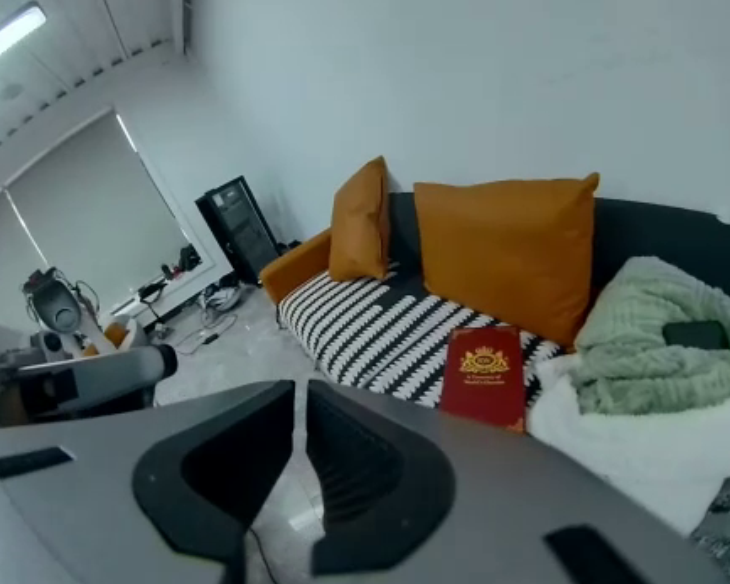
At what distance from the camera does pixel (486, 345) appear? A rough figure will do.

616 millimetres.

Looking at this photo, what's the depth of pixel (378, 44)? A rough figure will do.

653 millimetres.

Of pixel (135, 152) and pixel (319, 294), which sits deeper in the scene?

Pixel (135, 152).

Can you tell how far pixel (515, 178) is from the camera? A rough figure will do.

681 millimetres.

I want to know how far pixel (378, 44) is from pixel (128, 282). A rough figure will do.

3375 millimetres.

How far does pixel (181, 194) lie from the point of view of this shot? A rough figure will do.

2195 millimetres.

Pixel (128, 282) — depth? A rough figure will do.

2237 millimetres.

